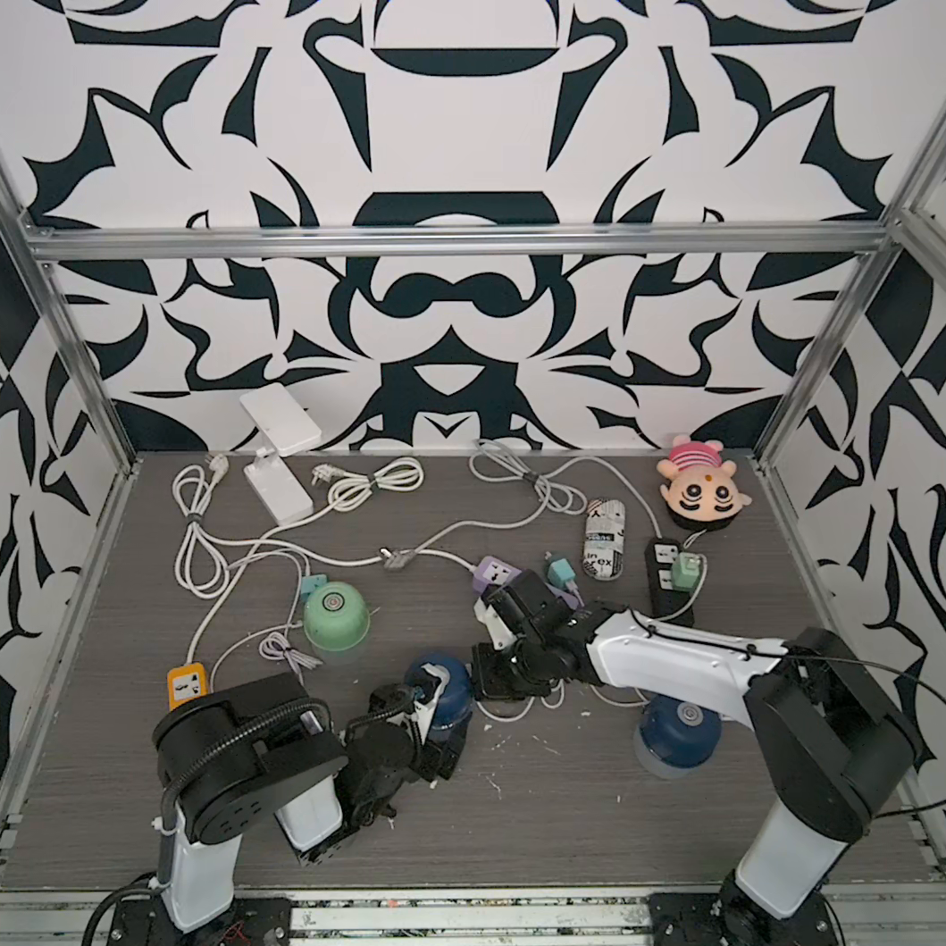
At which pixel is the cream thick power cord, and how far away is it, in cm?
(397, 558), 104.9 cm
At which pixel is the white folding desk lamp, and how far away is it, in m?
(285, 430), 0.910 m
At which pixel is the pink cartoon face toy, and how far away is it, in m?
(699, 489), 1.065 m
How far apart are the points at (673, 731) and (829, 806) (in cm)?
32.6
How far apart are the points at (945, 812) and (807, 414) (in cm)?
62.6
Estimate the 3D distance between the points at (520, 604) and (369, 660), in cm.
30.6
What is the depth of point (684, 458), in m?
1.14
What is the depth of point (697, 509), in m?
1.06
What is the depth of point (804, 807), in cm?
49.4
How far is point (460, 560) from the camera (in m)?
1.07
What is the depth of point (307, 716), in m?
0.58
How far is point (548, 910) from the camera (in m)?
0.77
